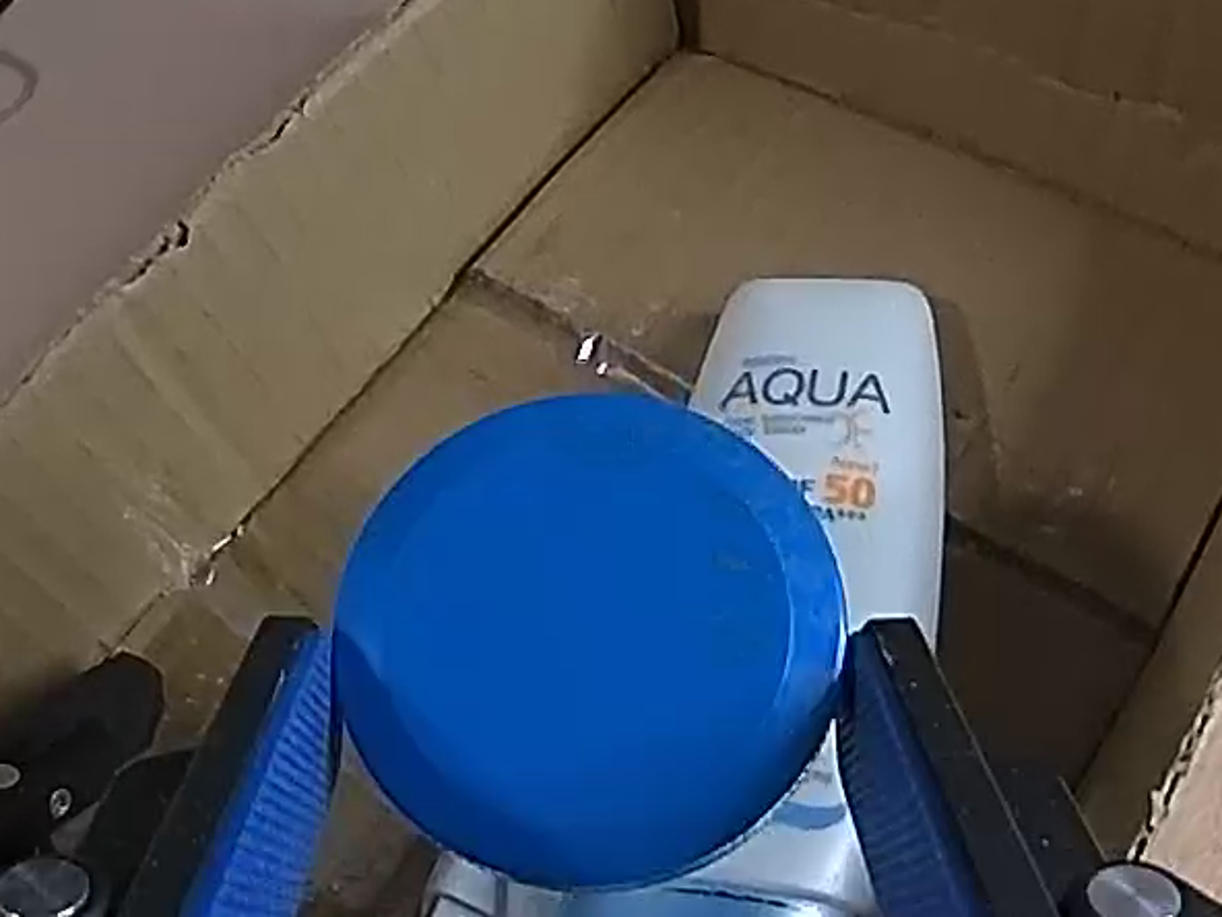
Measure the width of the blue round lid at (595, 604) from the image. approximately 4.7 cm
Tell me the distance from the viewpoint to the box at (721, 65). approximately 28.6 cm
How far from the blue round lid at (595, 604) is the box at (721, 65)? approximately 19.5 cm
